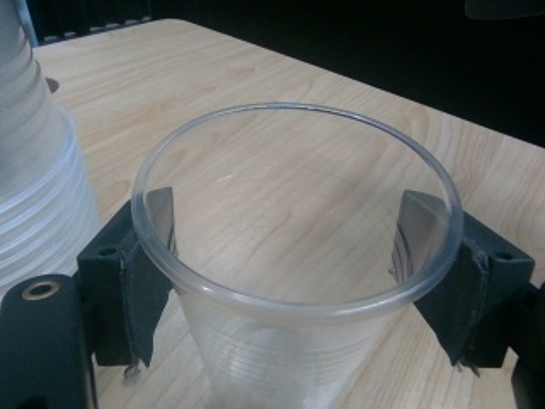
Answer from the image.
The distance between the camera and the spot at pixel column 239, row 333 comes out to 7.0 centimeters.
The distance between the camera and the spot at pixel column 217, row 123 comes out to 10.6 centimeters.
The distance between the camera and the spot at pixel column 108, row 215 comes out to 20.6 centimeters.
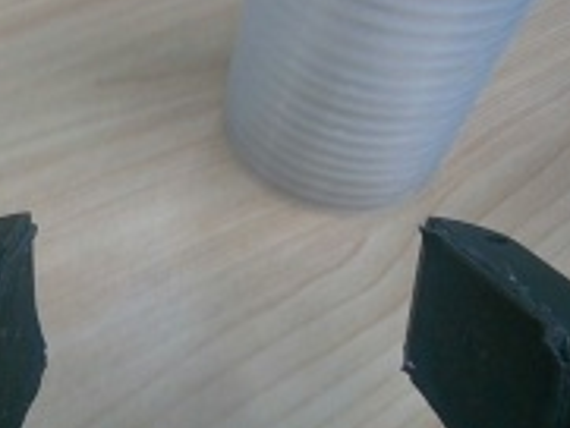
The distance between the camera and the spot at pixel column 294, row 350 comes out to 17.6 centimeters.
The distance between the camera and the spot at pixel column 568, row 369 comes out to 7.7 centimeters.
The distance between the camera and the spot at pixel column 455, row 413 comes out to 9.7 centimeters.
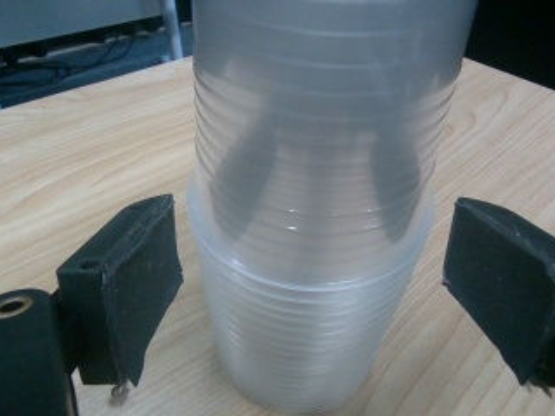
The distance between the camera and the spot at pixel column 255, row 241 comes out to 8.8 centimeters.
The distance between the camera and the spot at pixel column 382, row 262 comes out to 9.2 centimeters.
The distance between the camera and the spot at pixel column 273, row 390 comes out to 13.7 centimeters.
